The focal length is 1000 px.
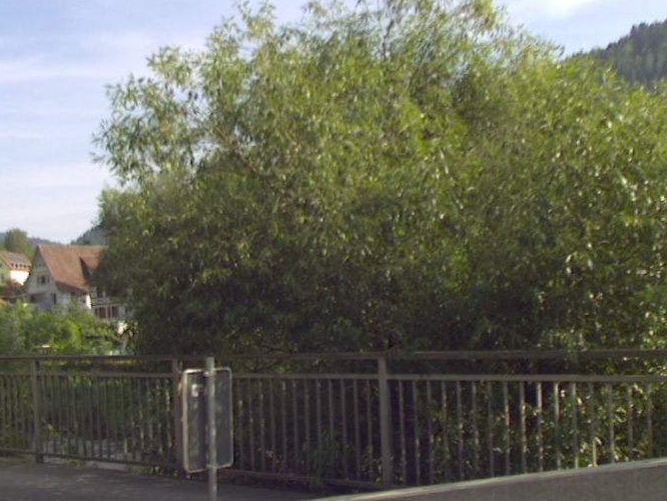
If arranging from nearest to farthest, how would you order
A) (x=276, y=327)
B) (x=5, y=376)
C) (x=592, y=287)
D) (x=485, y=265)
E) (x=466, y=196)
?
(x=592, y=287) < (x=485, y=265) < (x=276, y=327) < (x=466, y=196) < (x=5, y=376)

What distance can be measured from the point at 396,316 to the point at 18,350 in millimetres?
5883

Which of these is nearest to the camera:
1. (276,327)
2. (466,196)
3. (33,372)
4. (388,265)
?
(276,327)

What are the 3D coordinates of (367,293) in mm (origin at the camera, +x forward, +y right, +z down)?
(9036, 296, 387)

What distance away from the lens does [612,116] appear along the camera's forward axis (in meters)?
7.89

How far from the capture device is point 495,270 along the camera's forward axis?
8.09m

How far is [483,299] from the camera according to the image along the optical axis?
343 inches

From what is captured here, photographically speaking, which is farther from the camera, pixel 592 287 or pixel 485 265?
pixel 485 265

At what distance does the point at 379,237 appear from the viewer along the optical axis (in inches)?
340

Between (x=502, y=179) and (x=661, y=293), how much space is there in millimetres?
2283

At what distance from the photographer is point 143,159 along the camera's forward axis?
9.68 meters

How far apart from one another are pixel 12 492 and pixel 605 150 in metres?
6.09

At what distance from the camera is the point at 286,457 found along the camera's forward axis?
8.69 meters

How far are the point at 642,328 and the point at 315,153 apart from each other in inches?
117

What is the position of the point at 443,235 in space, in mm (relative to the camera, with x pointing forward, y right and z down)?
(8494, 911, -114)

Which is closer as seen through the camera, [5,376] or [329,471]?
[329,471]

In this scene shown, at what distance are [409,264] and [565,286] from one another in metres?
1.38

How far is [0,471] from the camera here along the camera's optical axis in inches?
417

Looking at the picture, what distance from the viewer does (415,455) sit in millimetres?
9387

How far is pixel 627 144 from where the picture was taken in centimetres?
746

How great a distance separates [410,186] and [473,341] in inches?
54.6

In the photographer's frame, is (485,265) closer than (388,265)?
Yes

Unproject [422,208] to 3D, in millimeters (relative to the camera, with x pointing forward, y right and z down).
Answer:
(9145, 787, -357)
